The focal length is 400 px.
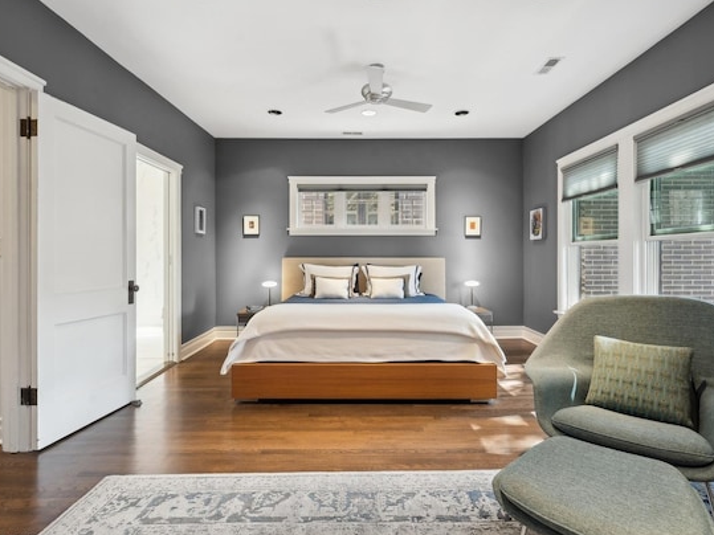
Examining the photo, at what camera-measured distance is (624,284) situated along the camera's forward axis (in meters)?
3.33

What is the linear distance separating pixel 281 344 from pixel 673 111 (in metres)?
3.24

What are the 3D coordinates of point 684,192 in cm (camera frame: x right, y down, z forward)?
(234, -53, 284)

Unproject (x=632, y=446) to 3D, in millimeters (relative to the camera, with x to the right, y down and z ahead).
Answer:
(1074, 699, 1542)

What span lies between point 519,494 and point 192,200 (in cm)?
442

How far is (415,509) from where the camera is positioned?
1759 mm

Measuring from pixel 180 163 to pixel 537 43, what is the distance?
3539 mm

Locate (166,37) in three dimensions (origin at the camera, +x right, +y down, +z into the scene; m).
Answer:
(-1.34, -1.62, 2.85)

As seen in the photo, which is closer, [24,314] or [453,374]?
[24,314]

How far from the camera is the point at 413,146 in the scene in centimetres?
533

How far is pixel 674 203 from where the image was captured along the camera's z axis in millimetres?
2921

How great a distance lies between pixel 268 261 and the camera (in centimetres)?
535

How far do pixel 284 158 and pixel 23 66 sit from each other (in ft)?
10.5

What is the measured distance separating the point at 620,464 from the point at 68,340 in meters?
2.94

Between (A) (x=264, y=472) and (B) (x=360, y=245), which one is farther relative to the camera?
(B) (x=360, y=245)

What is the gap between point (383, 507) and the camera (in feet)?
5.81

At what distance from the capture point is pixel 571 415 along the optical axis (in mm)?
1733

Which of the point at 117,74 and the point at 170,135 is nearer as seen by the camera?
the point at 117,74

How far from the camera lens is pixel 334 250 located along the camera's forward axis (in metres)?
5.35

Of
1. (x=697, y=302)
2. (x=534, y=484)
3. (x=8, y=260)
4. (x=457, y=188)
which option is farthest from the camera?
(x=457, y=188)

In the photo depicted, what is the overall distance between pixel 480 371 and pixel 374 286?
1843 mm

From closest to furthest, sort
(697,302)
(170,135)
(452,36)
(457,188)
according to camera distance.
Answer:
(697,302) → (452,36) → (170,135) → (457,188)

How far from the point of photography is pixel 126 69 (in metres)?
3.31
